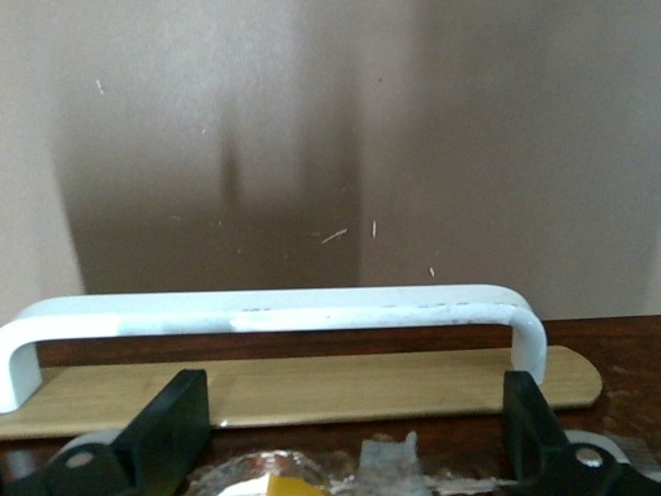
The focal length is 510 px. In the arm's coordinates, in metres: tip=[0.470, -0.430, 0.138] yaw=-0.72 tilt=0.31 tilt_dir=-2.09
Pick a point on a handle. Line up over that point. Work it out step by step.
Handle: at (12, 376)
Spot straight below the gripper: (354, 384)
Error right in the image ≈ -0.100 m
Error up in the image ≈ 0.016 m
Image right, in the arm's axes = (cos(yaw), sin(yaw)) = (cos(-0.72), sin(-0.72)) = (0.752, -0.659)
Image up, in the arm's axes = (-sin(yaw), cos(yaw)) = (0.659, 0.752)
Move = error right × image right + error up × image up = -0.100 × (0.752, -0.659) + 0.016 × (0.659, 0.752) = (-0.065, 0.078) m
New position = tip + move = (0.470, -0.430) + (-0.065, 0.078) = (0.405, -0.352) m
Distance to move = √((-0.065)² + 0.078²) = 0.102 m
Already lined up (within 0.02 m)? 0.102 ≥ 0.02, so no
